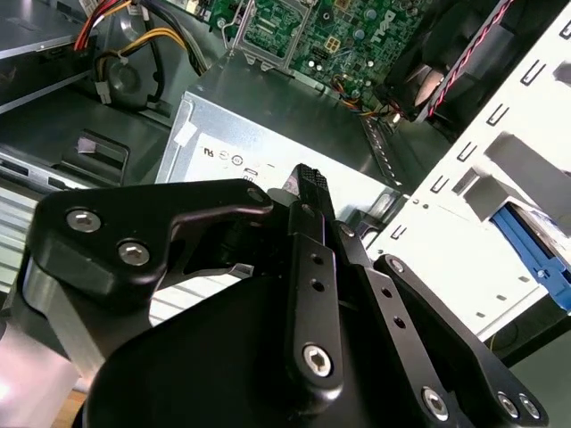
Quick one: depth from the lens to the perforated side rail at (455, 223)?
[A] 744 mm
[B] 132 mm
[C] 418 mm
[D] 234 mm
C
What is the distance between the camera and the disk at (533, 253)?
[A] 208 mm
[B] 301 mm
B
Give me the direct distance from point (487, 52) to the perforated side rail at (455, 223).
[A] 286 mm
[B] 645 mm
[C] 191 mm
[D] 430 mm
A
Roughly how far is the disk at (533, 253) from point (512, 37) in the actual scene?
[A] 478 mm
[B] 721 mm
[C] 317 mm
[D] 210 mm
D
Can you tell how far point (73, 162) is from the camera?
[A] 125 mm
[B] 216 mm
B
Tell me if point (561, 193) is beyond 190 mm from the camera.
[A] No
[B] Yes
B
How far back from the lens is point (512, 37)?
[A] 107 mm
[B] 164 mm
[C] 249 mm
B
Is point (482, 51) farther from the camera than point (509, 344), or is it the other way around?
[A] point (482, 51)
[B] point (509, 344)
B
